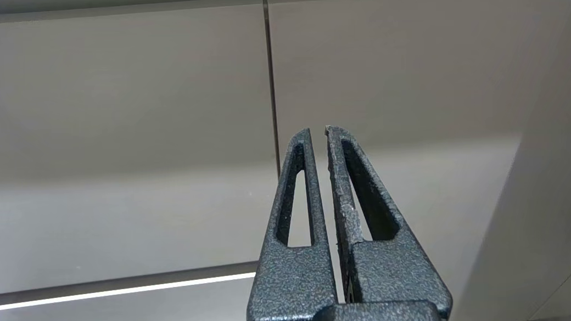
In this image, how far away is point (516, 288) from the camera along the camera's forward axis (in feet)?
2.055

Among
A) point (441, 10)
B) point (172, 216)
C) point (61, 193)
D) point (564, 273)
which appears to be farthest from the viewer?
point (564, 273)

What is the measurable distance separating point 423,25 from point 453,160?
0.169 m

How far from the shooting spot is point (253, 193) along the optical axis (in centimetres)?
37.2

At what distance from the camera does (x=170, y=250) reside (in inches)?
16.55

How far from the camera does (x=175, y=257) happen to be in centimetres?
43.2

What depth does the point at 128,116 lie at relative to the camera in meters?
0.290

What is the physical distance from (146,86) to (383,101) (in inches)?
7.72

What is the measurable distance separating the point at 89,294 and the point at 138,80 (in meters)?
0.327

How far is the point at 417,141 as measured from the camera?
34.9 centimetres

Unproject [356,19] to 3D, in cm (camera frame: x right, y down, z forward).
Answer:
(5.2, -10.4, 25.6)

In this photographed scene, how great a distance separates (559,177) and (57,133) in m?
0.535

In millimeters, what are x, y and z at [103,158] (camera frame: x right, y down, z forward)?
(-160, -2, 317)

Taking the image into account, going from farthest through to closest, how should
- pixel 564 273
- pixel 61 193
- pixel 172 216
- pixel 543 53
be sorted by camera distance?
pixel 564 273 → pixel 172 216 → pixel 61 193 → pixel 543 53

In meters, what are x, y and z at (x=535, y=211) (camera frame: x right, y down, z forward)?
(0.336, 0.069, 0.466)

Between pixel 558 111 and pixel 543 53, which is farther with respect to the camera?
pixel 558 111

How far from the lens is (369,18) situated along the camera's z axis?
257 millimetres

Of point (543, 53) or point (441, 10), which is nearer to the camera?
point (441, 10)

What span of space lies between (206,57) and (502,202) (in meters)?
0.400

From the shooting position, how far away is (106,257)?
1.360 feet

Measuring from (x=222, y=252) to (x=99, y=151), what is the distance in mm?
193

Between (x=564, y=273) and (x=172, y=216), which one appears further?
(x=564, y=273)

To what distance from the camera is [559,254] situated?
1.839ft
